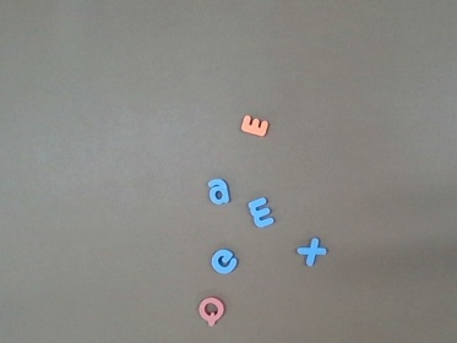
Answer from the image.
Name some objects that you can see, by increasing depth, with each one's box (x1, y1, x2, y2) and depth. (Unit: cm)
blue plastic letter: [249, 197, 274, 228], 62.6 cm
blue plastic letter: [208, 179, 230, 205], 62.7 cm
blue plus sign: [296, 238, 327, 267], 62.8 cm
blue plastic letter: [211, 249, 238, 274], 63.2 cm

